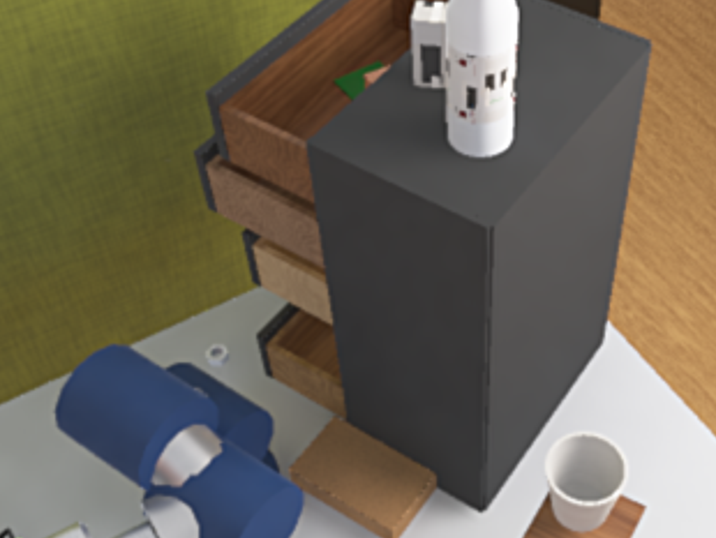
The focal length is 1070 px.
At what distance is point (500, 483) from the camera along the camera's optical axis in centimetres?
130.2

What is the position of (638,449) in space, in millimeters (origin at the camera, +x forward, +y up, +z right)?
(1338, -231, 357)

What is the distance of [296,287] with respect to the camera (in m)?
1.235

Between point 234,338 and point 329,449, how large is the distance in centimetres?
25.1

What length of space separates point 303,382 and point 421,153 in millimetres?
500

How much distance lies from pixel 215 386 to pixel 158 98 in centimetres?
43.9

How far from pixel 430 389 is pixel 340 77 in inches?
14.23

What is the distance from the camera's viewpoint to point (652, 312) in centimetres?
260.9

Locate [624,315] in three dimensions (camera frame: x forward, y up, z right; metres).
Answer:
(2.611, -0.116, 0.662)

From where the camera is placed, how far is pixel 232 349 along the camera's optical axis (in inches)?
58.82

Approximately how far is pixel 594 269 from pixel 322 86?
38.1 cm

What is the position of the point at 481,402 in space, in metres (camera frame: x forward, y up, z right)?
(1.121, -0.141, 0.130)

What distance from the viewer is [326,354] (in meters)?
1.462

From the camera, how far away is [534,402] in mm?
1277

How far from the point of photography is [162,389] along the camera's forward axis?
42.69 inches

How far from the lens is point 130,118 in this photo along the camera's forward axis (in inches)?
57.16

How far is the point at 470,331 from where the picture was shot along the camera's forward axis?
3.419 ft
